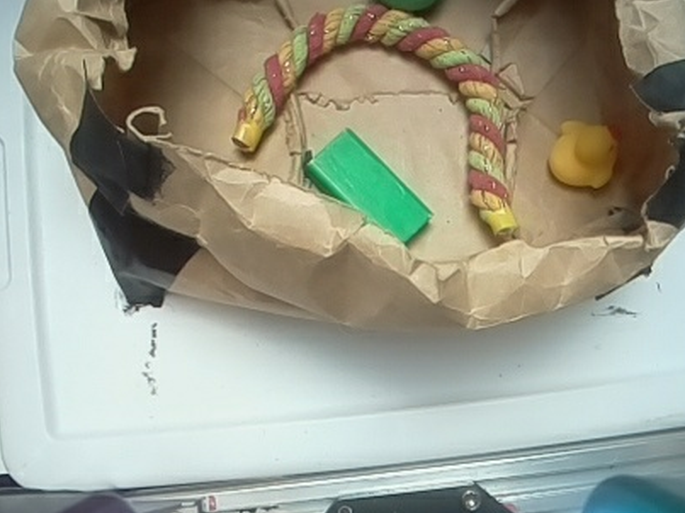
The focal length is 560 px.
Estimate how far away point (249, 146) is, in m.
0.277
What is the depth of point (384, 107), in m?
0.289
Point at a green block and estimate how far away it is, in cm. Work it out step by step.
Location: (367, 189)
Edges: (323, 149), (417, 237)
Apparent span = √((417 − 323)² + (237 − 149)²) = 129 px
Physical span ≈ 6.3 cm
Depth = focal length × physical span ÷ apparent span = 560 × 6.3 ÷ 129 = 27.3 cm
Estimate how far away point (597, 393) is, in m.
0.279
